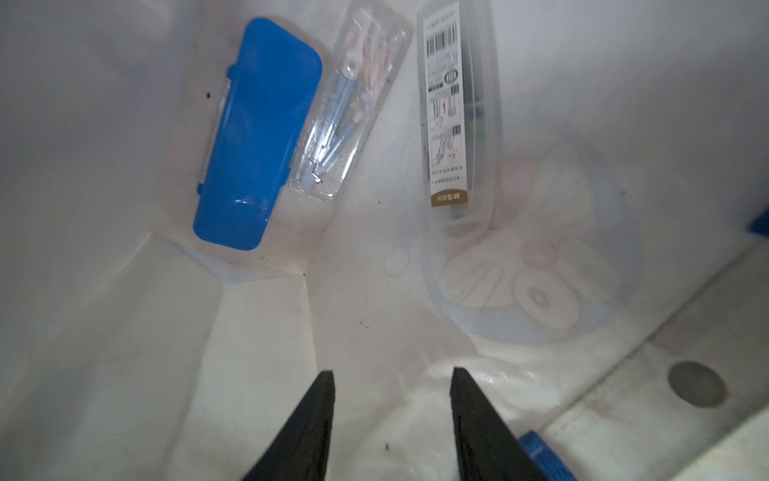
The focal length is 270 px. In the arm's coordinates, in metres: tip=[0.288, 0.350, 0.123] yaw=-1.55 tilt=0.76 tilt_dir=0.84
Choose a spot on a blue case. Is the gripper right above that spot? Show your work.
Blue case: pixel (254, 133)
Going straight down, the gripper lands at: (476, 322)
Gap right in the picture ≈ -0.161 m
Gap up in the picture ≈ 0.135 m
Picture right, in the arm's axes = (cos(yaw), sin(yaw)) = (cos(-1.55), sin(-1.55)) = (0.021, -1.000)
Picture up, in the arm's axes = (-sin(yaw), cos(yaw)) = (1.000, 0.021)
Move = gap right * picture right + gap up * picture up = -0.161 * (0.021, -1.000) + 0.135 * (1.000, 0.021) = (0.132, 0.164) m
Goal = tip + move = (0.288, 0.350) + (0.132, 0.164) = (0.420, 0.514) m
Length of the move = sqrt(0.132^2 + 0.164^2) = 0.211 m
Lined up (within 0.02 m)? 0.211 >= 0.02, so no
